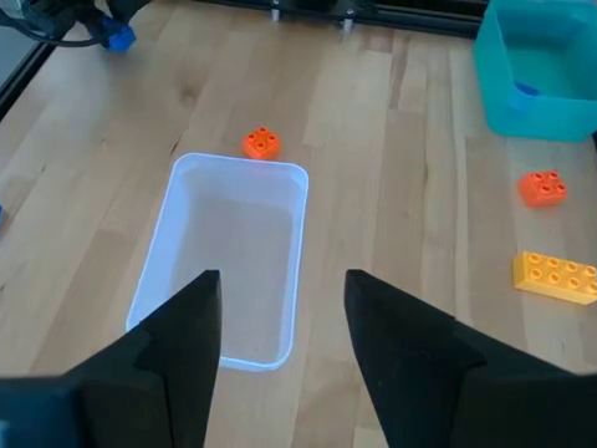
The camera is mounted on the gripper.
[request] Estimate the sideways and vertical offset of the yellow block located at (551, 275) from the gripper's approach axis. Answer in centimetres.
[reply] 26.7 cm to the right, 11.9 cm down
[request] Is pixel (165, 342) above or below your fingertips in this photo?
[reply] below
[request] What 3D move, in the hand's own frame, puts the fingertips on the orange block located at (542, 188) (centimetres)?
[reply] 29.4 cm to the right, 5.7 cm down, 31.1 cm forward
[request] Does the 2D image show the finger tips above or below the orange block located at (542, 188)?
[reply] below
